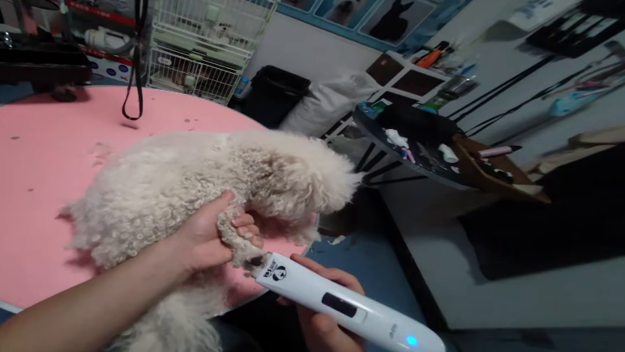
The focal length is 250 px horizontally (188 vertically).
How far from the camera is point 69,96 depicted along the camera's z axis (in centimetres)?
43.7

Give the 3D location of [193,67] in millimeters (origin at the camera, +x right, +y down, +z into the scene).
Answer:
(-800, -998, 1560)

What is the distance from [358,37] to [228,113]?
66.70 inches

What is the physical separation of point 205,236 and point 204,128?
460 mm

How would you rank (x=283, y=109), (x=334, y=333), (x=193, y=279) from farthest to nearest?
(x=283, y=109) > (x=193, y=279) > (x=334, y=333)

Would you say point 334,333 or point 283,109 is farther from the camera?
point 283,109

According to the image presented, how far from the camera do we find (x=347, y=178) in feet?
1.381

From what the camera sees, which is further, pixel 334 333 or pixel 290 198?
pixel 290 198

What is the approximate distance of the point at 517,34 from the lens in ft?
5.628

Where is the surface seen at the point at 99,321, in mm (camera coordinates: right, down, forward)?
(-195, 184, 193)

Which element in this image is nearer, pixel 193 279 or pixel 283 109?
pixel 193 279

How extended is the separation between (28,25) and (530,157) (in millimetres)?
1835

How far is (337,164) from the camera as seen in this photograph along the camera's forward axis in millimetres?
419

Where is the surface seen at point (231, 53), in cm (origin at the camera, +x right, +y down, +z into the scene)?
(-50.4, -102.8, 149.7)

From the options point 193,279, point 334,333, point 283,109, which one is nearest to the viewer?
point 334,333

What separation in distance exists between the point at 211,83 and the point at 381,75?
1238 mm

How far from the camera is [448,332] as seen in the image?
5.590 feet

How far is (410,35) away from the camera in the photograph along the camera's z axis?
6.457 ft

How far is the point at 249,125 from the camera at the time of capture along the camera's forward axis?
2.366ft

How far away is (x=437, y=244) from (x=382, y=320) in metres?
1.593

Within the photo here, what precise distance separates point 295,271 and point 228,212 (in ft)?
0.345

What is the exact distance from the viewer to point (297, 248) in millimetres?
492

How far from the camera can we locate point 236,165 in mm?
369
